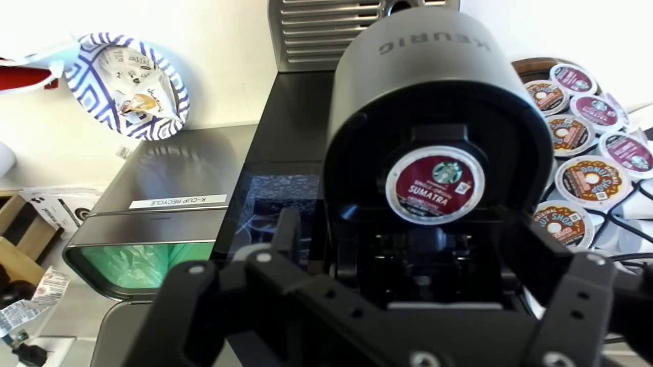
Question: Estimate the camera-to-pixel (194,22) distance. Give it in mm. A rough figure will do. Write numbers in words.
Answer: Four hundred forty-six millimetres.

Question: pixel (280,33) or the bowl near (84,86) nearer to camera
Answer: Pixel (280,33).

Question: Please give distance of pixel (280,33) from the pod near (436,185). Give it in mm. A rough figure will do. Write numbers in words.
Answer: Two hundred ninety-four millimetres.

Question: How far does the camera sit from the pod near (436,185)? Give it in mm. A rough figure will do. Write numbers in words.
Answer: One hundred ninety-four millimetres.

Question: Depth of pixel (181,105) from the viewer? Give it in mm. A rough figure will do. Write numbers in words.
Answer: Four hundred eighty-nine millimetres.

